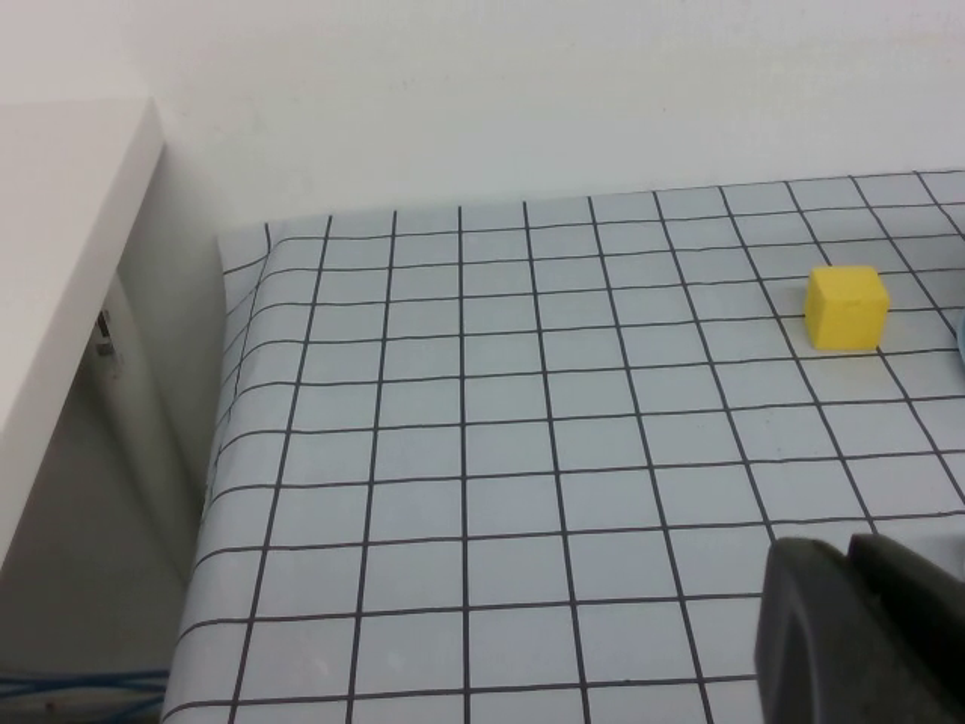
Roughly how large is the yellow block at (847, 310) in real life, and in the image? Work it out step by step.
True size ≈ 4.9 cm
Endpoints: (847, 267), (847, 349)
Apparent size = 349 - 267 = 82 px
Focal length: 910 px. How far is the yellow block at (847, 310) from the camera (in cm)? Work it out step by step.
Depth = focal length × true size / apparent size = 910 × 4.9 / 82 = 54.4 cm
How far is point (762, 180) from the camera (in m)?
0.725
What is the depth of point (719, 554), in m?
0.449
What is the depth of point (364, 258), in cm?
66.9
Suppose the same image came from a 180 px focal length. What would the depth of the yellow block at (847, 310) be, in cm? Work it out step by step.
Depth = focal length × true size / apparent size = 180 × 4.9 / 82 = 10.8 cm
